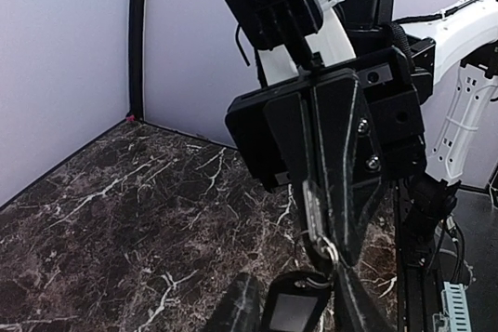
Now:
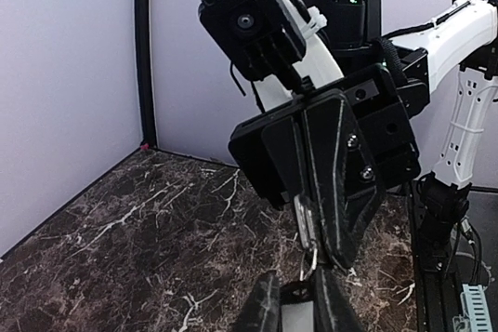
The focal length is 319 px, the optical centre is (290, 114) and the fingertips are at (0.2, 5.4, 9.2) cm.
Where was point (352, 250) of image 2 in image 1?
[357, 246]
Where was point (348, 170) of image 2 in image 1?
[357, 157]
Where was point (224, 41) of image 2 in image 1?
[235, 1]
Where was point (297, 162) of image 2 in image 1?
[304, 142]
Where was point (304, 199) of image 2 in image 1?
[311, 185]
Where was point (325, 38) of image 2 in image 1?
[341, 14]
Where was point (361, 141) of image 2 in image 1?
[371, 127]
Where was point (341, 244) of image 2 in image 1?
[349, 238]
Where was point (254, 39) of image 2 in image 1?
[268, 3]
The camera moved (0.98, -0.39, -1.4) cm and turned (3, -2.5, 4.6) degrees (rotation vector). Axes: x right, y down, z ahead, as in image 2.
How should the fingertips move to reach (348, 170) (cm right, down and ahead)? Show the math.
Match in image 1: (357, 157)
Lens distortion: small
Without the rotation = (357, 157) rotated by (-3, 2.5, -4.6) degrees = (376, 168)
Disparity in x = 376 - 348 = 28 px
Pixels from centre = 376 - 290 = 86 px
Depth = (focal length · move right - pixels from centre · move ahead) / disparity = (319 · 0.98 - 86 · (-1.4)) / 28 = (312.62 - (-120.4)) / 28 = 433.02 / 28 = 15.5 cm
Right of the camera = (x - centre x) · depth / focal length = (348 - 290) · 15.5 / 319 = 2.8 cm
Down from the camera = (y - centre y) · depth / focal length = (170 - 114) · 15.5 / 319 = 2.7 cm
Offset = (right, down, depth) - fingertips = (2.8, 2.7, 15.5) - (0.2, 5.4, 9.2) = (2.6, -2.7, 6.3) cm
Would closing now pinch that exact spot? no
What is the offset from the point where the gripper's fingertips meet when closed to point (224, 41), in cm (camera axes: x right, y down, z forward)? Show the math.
Match in image 1: (235, 1)
Lens distortion: small
Without the rotation = (235, 1) rotated by (-3, 2.5, -4.6) degrees = (242, 24)
Disparity in x = 242 - 224 = 18 px
Pixels from centre = 242 - 290 = -48 px
Depth = (focal length · move right - pixels from centre · move ahead) / disparity = (319 · 0.98 - (-48) · (-1.4)) / 18 = (312.62 - 67.2) / 18 = 245.42 / 18 = 13.6 cm
Right of the camera ≈ -2.9 cm
Down from the camera ≈ -3.3 cm
Offset = (right, down, depth) - fingertips = (-2.9, -3.3, 13.6) - (0.2, 5.4, 9.2) = (-3.1, -8.7, 4.4) cm
Would closing now pinch that exact spot? no
